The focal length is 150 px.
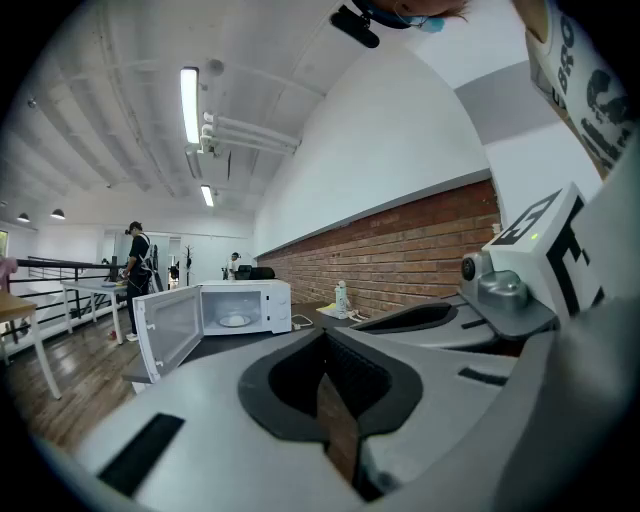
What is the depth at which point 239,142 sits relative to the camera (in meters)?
1.655

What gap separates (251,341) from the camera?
593mm

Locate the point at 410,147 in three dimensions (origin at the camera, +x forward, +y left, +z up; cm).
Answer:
(61.1, -45.5, 54.1)

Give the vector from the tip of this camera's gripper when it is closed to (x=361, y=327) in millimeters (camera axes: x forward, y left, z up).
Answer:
(7, -26, -8)

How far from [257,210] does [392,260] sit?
181.56 inches

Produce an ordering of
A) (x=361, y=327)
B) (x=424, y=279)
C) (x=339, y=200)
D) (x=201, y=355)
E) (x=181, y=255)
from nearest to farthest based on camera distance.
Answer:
(x=361, y=327), (x=201, y=355), (x=424, y=279), (x=339, y=200), (x=181, y=255)

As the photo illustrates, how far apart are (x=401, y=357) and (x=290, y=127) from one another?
9.127 ft

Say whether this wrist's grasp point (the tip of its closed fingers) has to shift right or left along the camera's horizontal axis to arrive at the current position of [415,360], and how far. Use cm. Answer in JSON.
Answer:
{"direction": "right", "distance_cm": 3.4}

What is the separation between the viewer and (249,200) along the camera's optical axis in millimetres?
4206

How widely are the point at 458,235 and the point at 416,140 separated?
0.507 meters

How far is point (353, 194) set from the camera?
969 mm

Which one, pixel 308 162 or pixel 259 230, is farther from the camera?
pixel 259 230

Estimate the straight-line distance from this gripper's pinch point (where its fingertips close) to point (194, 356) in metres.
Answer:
0.647

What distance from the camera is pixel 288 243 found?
202.5 cm

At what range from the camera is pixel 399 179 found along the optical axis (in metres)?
0.683

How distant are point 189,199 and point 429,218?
6.004m

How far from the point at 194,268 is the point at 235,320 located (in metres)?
4.700

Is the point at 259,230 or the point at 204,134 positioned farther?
the point at 259,230

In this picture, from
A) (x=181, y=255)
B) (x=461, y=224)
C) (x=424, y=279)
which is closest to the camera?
(x=461, y=224)

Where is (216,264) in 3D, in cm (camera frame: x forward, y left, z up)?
(420.0, 327.3, -34.1)

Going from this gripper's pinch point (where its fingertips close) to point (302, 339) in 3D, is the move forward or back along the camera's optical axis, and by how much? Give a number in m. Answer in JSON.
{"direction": "back", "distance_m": 0.023}

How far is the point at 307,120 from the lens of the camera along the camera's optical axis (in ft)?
5.700

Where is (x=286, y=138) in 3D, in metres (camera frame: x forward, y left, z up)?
(1.749, 0.469, 1.574)

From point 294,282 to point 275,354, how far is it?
2.067 m

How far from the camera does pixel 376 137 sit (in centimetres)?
79.0

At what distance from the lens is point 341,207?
42.40 inches

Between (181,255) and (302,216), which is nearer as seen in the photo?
(302,216)
